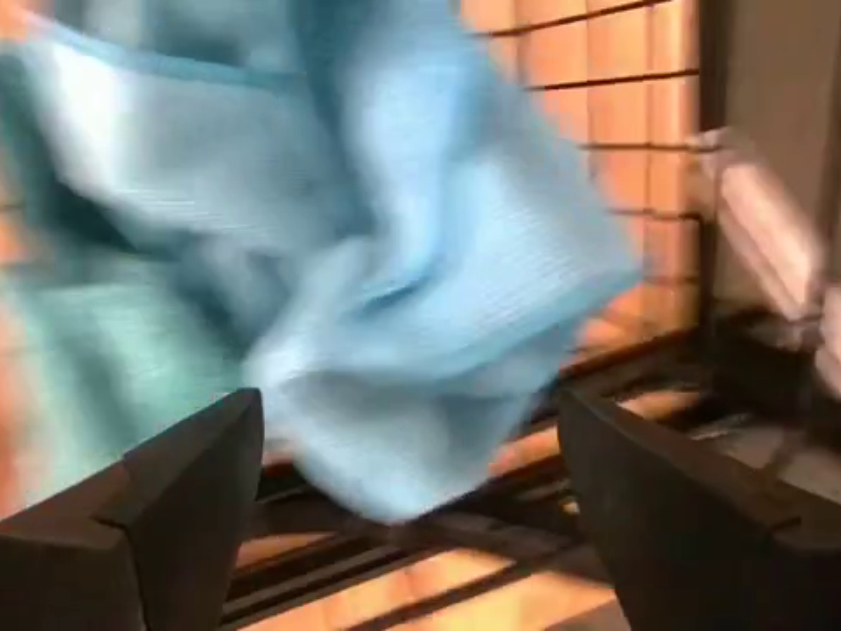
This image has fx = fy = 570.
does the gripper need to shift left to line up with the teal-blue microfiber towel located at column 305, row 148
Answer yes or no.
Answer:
yes
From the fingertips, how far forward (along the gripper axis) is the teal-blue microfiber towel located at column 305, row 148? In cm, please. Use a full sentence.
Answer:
The remaining forward travel before the fingers are even with the teal-blue microfiber towel located at column 305, row 148 is 7 cm.
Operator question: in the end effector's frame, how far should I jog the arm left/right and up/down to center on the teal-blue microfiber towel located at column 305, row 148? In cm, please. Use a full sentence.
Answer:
In the gripper frame, pointing the fingers straight at the teal-blue microfiber towel located at column 305, row 148 calls for a shift of 3 cm left and 5 cm up.
